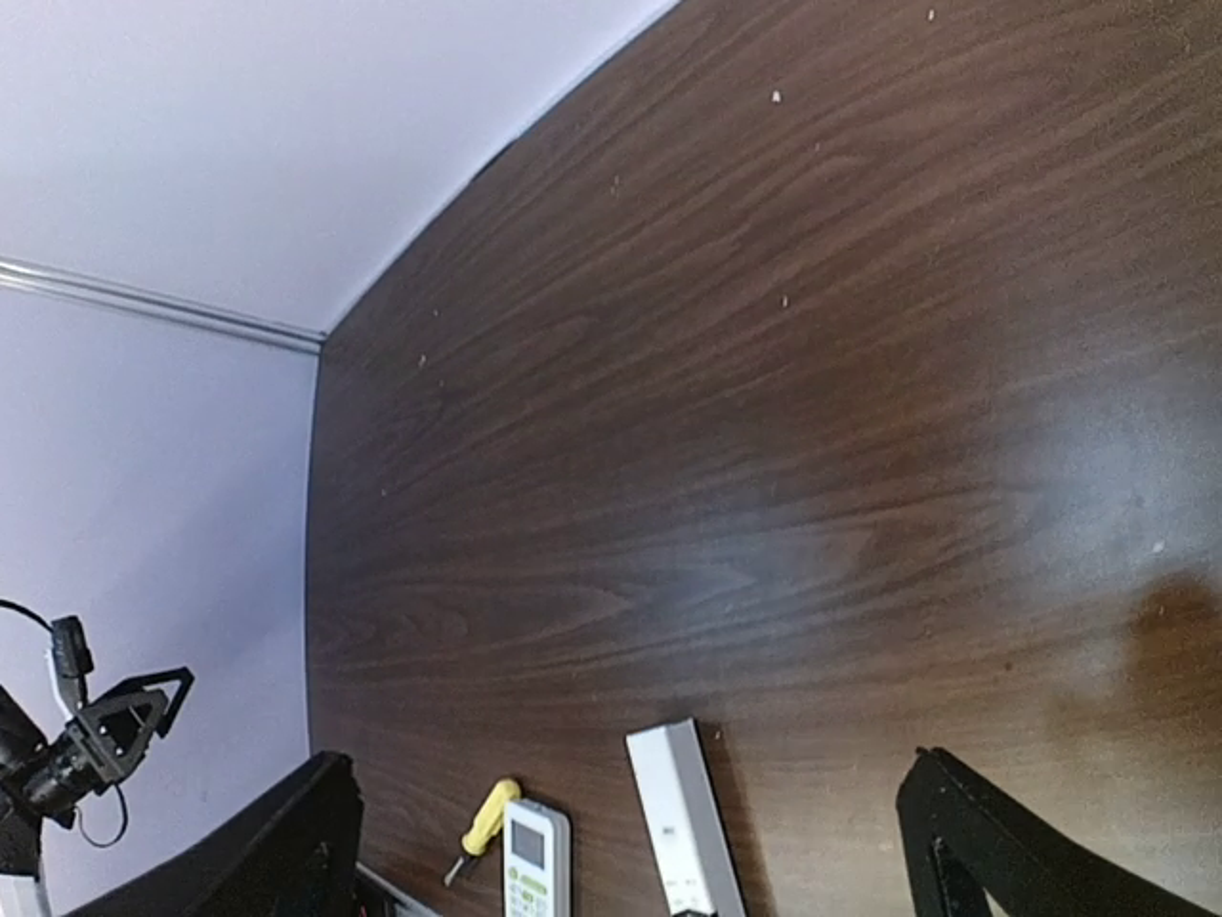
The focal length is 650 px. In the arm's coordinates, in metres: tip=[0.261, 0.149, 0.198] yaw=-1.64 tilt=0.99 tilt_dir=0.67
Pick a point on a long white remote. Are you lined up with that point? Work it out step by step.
Long white remote: pixel (537, 830)
Going straight down, the gripper lands at: (977, 672)
Gap right in the picture ~ -0.263 m
Gap up in the picture ~ -0.108 m
Picture right, in the arm's axes = (cos(yaw), sin(yaw)) = (cos(-1.64), sin(-1.64)) = (-0.069, -0.998)
Picture up, in the arm's axes = (-sin(yaw), cos(yaw)) = (0.998, -0.069)
Move = gap right * picture right + gap up * picture up = -0.263 * (-0.069, -0.998) + (-0.108) * (0.998, -0.069) = (-0.090, 0.270) m
New position = tip + move = (0.261, 0.149) + (-0.090, 0.270) = (0.171, 0.419) m
Distance to move = sqrt((-0.090)**2 + 0.270**2) = 0.285 m
Lined up (within 0.02 m)? 0.285 >= 0.02, so no
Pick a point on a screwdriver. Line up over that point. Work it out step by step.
Screwdriver: pixel (485, 826)
Going straight down, the gripper lands at: (977, 672)
Gap right in the picture ~ -0.328 m
Gap up in the picture ~ -0.124 m
Picture right, in the arm's axes = (cos(yaw), sin(yaw)) = (cos(-1.64), sin(-1.64)) = (-0.069, -0.998)
Picture up, in the arm's axes = (-sin(yaw), cos(yaw)) = (0.998, -0.069)
Move = gap right * picture right + gap up * picture up = -0.328 * (-0.069, -0.998) + (-0.124) * (0.998, -0.069) = (-0.101, 0.336) m
New position = tip + move = (0.261, 0.149) + (-0.101, 0.336) = (0.160, 0.485) m
Distance to move = sqrt((-0.101)**2 + 0.336**2) = 0.351 m
Lined up already (within 0.02 m)? 0.351 >= 0.02, so no
